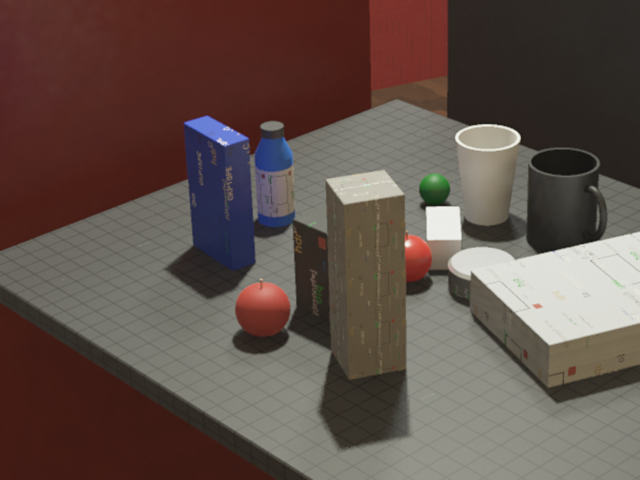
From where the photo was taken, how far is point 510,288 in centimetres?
189.6

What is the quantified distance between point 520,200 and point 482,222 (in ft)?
0.30

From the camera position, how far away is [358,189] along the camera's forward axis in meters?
1.77

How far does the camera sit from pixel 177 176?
241.0cm

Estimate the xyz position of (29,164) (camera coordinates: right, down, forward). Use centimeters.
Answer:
(-39.5, -10.3, 222.2)

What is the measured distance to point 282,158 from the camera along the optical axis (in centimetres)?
214.4

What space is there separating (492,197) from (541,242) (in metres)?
0.10

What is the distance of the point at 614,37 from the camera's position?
236.1 centimetres

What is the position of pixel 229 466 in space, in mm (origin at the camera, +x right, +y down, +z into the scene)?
(-149, 373, 2692)

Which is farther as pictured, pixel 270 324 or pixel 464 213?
pixel 464 213

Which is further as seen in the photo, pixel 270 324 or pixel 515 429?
pixel 270 324

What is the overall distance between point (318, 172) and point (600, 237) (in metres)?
0.46

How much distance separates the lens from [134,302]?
201.1 centimetres

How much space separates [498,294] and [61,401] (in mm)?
799

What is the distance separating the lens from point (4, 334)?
2287 millimetres

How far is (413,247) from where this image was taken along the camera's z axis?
2.00 metres

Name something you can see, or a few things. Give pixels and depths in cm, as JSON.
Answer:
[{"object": "box", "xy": [443, 235], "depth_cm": 205.0}]

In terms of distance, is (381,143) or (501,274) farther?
(381,143)
